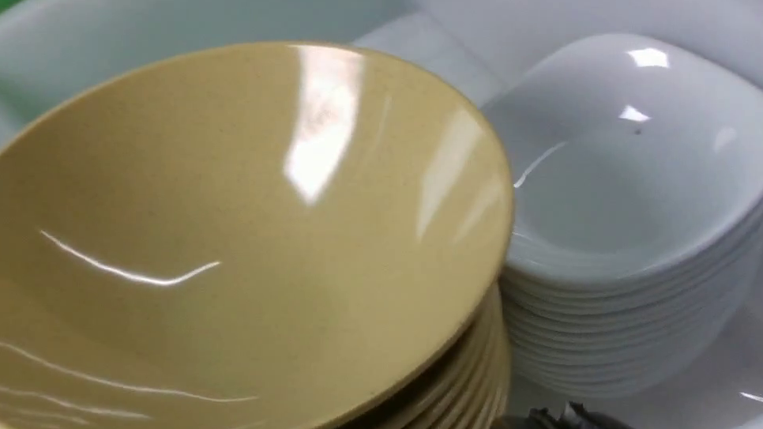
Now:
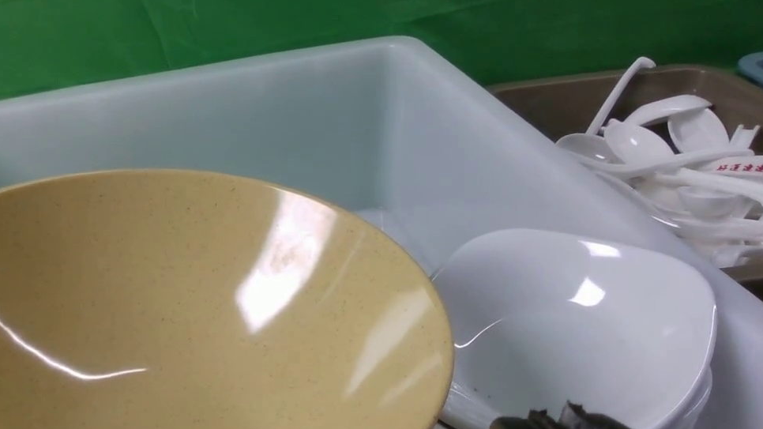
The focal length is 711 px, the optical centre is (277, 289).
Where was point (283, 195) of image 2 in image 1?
[299, 51]
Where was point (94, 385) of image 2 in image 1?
[177, 288]
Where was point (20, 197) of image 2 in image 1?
[54, 126]
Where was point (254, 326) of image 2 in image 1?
[309, 195]
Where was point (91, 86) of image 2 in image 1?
out of view
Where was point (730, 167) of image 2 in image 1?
out of view
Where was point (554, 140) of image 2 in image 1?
out of view
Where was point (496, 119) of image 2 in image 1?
out of view
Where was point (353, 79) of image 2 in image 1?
out of view
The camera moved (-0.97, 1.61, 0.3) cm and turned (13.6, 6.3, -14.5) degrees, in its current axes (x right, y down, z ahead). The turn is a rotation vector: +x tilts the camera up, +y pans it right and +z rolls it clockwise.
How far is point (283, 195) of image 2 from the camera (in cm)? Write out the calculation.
Match in image 1: (299, 51)
Lens distortion: small
Without the rotation = (299, 51) rotated by (-13.6, -6.3, 14.5) degrees = (257, 229)
Parallax in y = 229 - 195 = 34 px
Pixels from centre = 229 - 289 = -60 px
Depth = (focal length * move down - pixels from centre * move ahead) / parallax = (711 * 1.61 - (-60) * 0.3) / 34 = (1144.71 - (-18)) / 34 = 1162.71 / 34 = 34.2 cm
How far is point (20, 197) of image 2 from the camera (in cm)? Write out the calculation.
Match in image 1: (54, 126)
Lens distortion: small
Without the rotation = (54, 126) rotated by (-13.6, -6.3, 14.5) degrees = (3, 233)
Parallax in y = 233 - 197 = 36 px
Pixels from centre = 233 - 289 = -56 px
Depth = (focal length * move down - pixels from centre * move ahead) / parallax = (711 * 1.61 - (-56) * 0.3) / 36 = (1144.71 - (-16.8)) / 36 = 1161.51 / 36 = 32.3 cm
